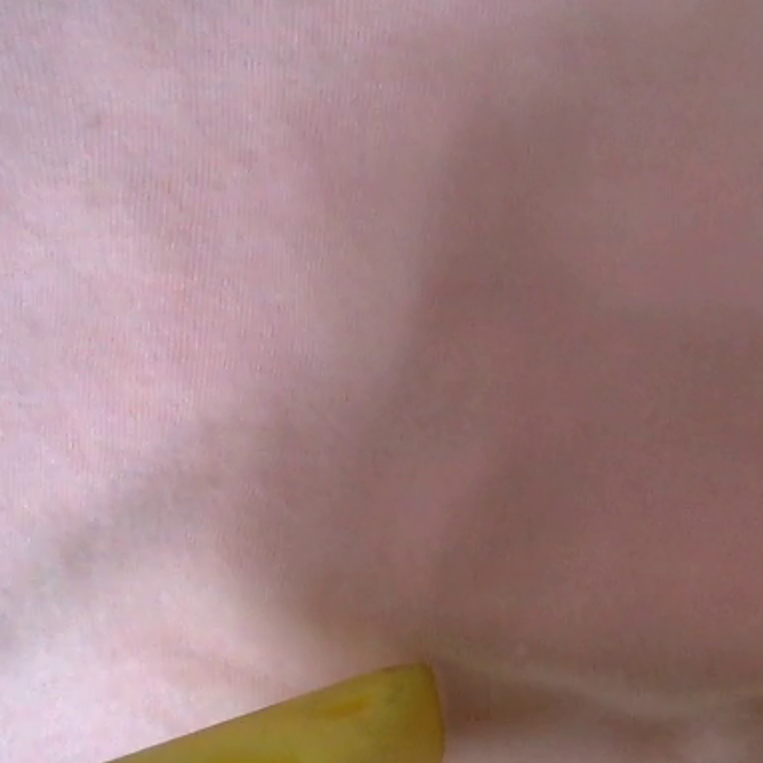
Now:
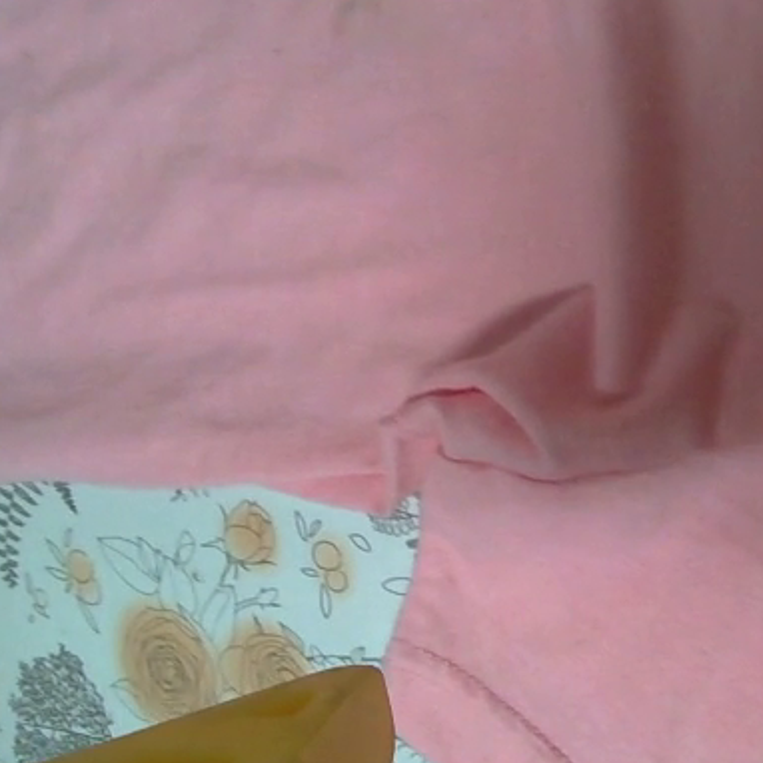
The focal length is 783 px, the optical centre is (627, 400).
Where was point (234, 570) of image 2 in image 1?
out of view
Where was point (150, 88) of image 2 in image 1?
out of view
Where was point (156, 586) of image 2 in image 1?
out of view
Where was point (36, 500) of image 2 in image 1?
out of view
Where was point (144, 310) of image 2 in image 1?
out of view
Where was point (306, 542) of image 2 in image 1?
out of view
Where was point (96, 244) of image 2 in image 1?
out of view
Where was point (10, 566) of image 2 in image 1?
out of view
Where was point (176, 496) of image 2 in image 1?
out of view
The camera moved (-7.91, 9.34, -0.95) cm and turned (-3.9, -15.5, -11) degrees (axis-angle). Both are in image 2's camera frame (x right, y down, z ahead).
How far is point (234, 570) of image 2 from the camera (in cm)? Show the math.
Same point in image 1: out of view, so can't triangulate
Depth by eye ≈ 20.5 cm
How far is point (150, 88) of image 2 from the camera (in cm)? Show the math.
Same point in image 1: out of view, so can't triangulate
Depth by eye ≈ 19.2 cm
